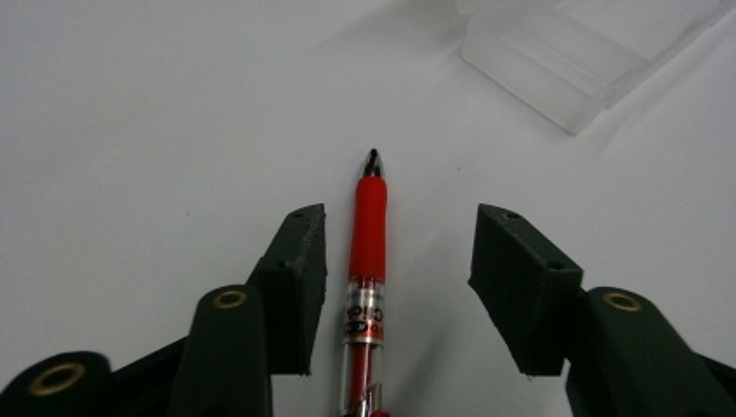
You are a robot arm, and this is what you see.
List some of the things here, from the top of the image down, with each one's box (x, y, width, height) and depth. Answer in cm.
- clear plastic case: [457, 0, 279, 134]; 19.5 cm
- red pen: [342, 149, 47, 268]; 11.3 cm

